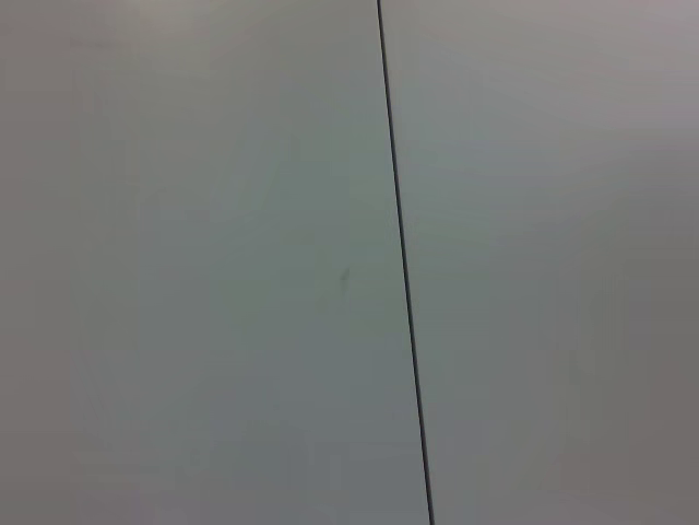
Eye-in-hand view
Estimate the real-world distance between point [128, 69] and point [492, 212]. From point [128, 69] to point [492, 212] it is 254 mm.
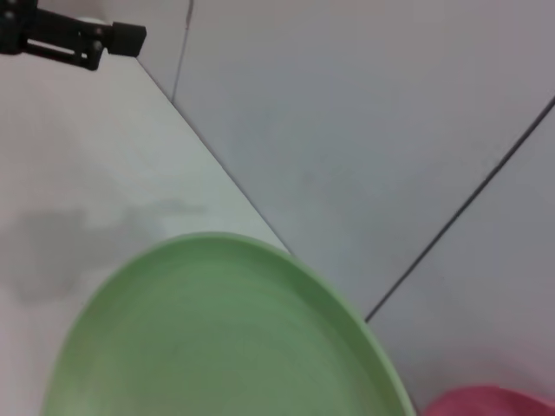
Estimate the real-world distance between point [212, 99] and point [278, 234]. From point [212, 99] to point [278, 234] it is 185 mm.
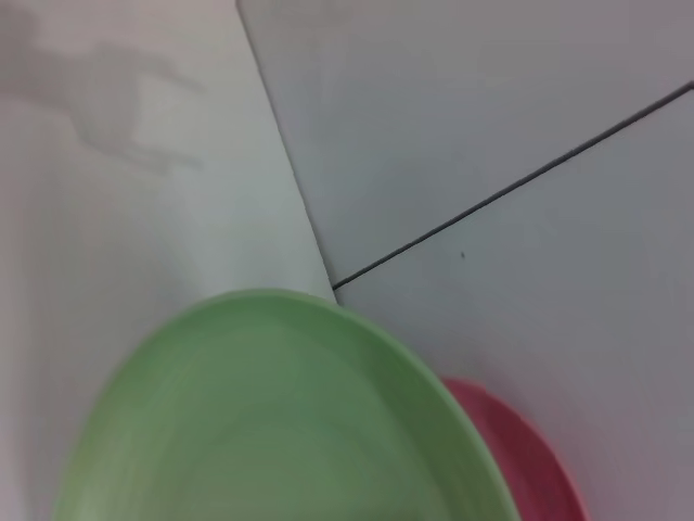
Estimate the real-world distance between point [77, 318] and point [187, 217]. From point [77, 318] to point [187, 217] it is 119 mm.
